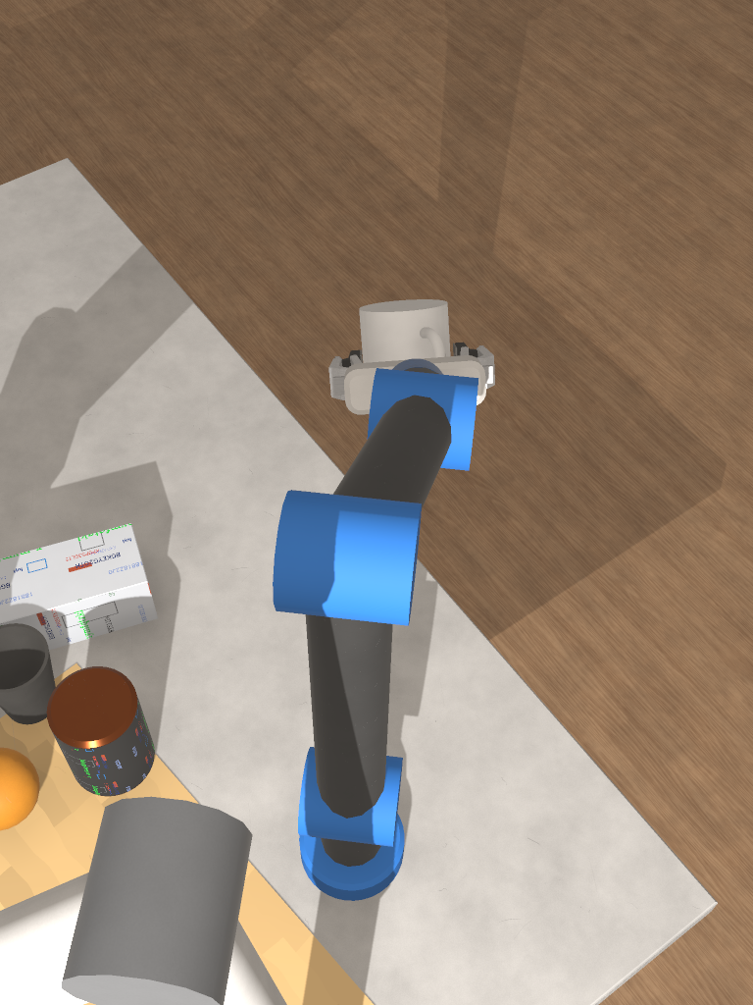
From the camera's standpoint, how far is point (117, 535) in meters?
1.12

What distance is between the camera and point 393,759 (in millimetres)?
916

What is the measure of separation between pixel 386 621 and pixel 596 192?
217.2 cm

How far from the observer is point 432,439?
773mm

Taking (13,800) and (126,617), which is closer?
(13,800)

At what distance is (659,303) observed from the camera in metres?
2.42

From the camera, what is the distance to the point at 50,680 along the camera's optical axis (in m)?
1.05

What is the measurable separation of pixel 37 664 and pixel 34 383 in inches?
14.76

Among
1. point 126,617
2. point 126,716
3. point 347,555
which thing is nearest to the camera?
point 347,555

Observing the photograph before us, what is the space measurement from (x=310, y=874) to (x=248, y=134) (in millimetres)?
2100

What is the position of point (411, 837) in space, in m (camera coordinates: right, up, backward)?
(0.030, -0.290, -1.026)

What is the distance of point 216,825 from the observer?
0.43 metres

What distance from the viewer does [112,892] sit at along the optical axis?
413 mm

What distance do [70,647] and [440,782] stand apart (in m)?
0.37

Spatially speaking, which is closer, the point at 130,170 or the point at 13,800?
the point at 13,800

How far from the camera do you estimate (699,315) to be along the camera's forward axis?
2407 mm

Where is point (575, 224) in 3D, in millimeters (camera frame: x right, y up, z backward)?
(429, 601, -2562)
